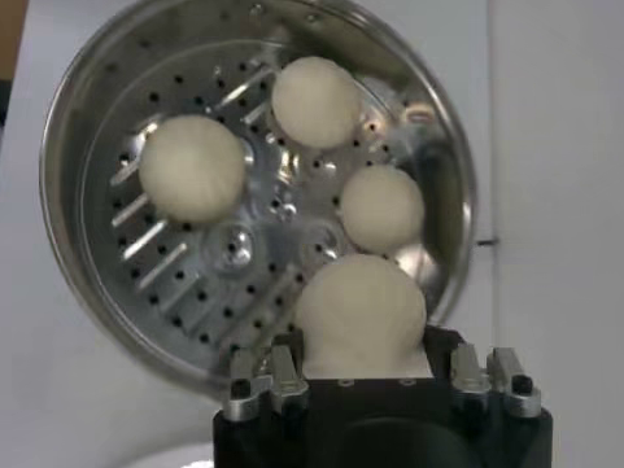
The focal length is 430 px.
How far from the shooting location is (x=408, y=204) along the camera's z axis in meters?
0.342

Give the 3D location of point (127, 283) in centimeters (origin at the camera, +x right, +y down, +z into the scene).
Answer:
(-12.9, 3.5, 31.1)

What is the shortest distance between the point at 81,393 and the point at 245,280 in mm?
229

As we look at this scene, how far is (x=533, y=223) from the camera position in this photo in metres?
0.537

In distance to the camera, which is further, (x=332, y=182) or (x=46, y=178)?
(x=332, y=182)

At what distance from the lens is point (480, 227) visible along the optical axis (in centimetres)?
59.3

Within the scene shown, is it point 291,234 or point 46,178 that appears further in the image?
point 291,234

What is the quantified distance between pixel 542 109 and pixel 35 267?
0.617 metres

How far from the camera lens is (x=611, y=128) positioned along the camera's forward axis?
441 millimetres

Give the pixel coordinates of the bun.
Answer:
[360,313]

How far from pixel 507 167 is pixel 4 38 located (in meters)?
1.229

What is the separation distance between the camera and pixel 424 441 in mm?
127

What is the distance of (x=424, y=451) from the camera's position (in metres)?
0.123

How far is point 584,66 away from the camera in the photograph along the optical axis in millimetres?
484

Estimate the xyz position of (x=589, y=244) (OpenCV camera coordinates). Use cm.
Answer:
(31.3, 1.2, 45.5)

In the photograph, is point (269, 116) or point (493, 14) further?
point (493, 14)

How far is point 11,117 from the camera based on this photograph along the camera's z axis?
1.490 feet

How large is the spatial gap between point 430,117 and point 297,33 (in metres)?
0.129
